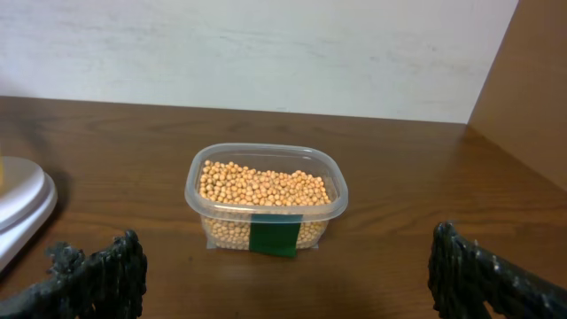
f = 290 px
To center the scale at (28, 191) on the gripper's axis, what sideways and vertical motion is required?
10.1 inches to the left, 3.1 inches down.
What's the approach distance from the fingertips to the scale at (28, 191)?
Around 6.9 inches.
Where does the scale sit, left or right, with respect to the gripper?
Left.
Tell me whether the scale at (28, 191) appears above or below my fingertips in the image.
Above.
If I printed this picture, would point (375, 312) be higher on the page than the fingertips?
No.
